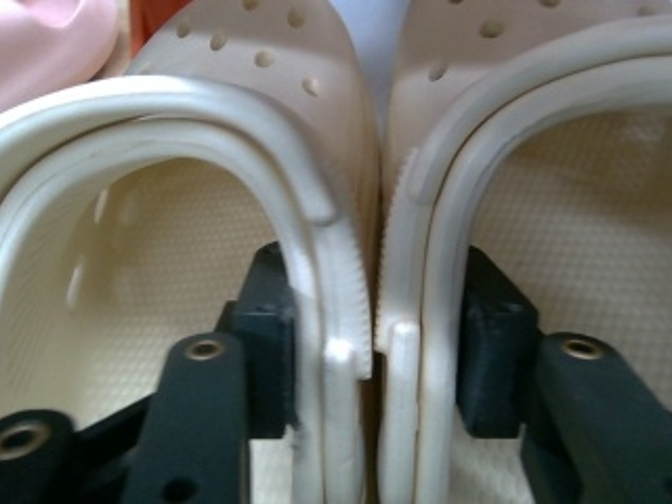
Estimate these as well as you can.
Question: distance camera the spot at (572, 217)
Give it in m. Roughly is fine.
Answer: The depth is 0.14 metres.

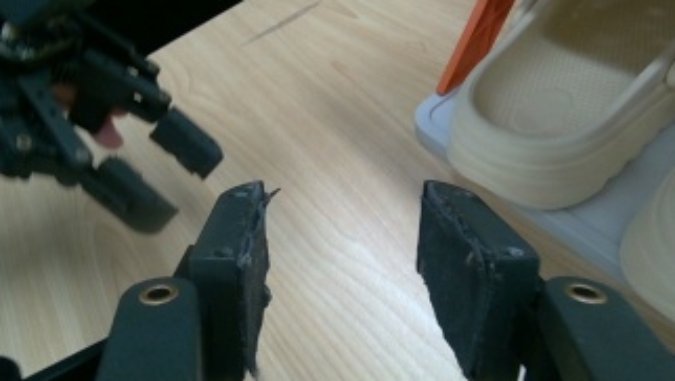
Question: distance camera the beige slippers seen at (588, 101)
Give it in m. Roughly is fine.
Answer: The depth is 0.25 metres.

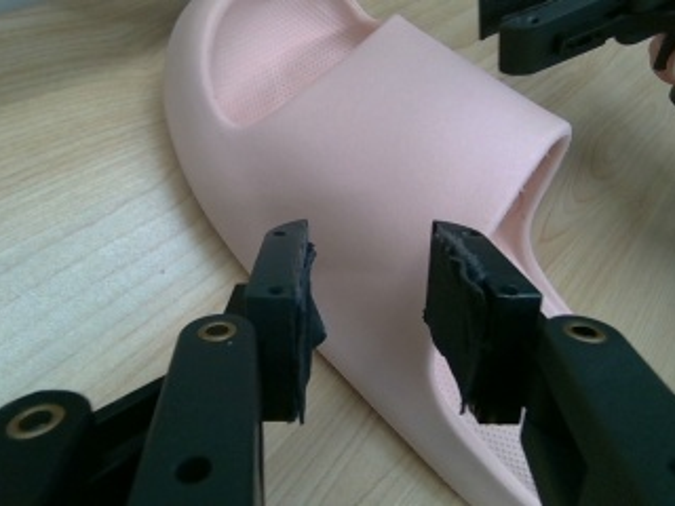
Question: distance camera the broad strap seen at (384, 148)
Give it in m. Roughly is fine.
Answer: The depth is 0.14 metres.

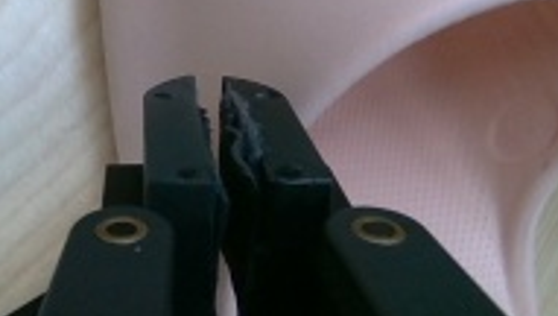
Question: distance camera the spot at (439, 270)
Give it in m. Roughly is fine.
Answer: The depth is 0.07 metres.

